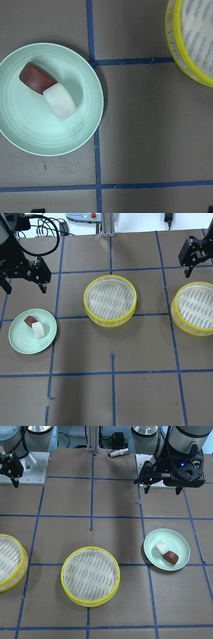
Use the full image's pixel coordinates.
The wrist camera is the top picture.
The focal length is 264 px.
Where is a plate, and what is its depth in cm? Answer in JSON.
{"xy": [24, 132], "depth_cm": 48.5}
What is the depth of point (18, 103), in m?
0.479
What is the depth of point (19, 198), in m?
0.528
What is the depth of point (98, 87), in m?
0.456
